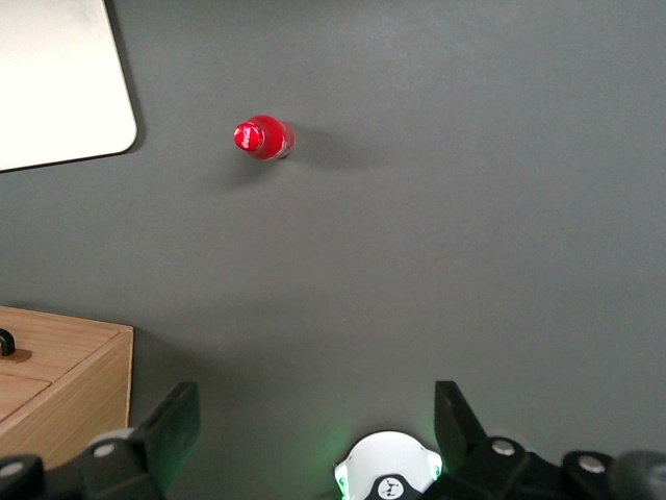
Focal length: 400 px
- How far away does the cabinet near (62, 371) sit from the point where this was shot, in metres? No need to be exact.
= 0.51
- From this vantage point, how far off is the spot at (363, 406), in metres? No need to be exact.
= 0.69
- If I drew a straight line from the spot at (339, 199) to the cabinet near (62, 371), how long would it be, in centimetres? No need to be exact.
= 44
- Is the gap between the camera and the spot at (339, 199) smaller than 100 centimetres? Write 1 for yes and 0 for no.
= 1
